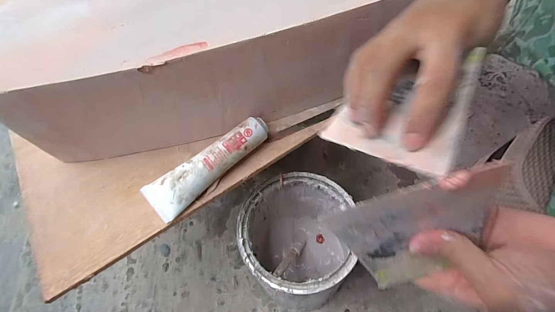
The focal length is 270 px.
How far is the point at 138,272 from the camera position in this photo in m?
0.539

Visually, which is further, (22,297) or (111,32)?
(22,297)

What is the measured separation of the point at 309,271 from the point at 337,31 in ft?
1.275

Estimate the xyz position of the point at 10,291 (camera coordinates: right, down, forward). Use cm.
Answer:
(-53.0, 27.0, 53.7)

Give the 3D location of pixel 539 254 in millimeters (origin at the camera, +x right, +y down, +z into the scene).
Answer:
(171, 64, 176)

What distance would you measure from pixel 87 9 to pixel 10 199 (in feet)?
2.023

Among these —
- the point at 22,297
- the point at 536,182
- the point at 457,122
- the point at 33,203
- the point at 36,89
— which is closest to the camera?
the point at 457,122

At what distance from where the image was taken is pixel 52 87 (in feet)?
0.853

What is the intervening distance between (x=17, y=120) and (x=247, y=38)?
0.860 feet

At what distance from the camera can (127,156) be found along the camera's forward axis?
1.199ft

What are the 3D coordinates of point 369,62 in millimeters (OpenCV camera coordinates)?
(68, -68, 198)

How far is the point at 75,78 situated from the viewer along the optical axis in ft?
0.847

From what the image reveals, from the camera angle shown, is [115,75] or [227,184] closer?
[115,75]

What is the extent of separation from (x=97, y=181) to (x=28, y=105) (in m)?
0.117

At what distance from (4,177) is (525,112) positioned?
4.328 ft

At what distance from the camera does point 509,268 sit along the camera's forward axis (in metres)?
0.170

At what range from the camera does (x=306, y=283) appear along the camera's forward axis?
32.8 cm

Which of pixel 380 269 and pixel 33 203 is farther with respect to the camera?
pixel 33 203

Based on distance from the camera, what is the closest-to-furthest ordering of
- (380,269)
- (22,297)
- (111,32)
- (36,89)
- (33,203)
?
(380,269) → (36,89) → (111,32) → (33,203) → (22,297)

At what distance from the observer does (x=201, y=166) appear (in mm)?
318

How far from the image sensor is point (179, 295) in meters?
0.516

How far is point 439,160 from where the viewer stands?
179mm

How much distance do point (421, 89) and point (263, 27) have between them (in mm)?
169
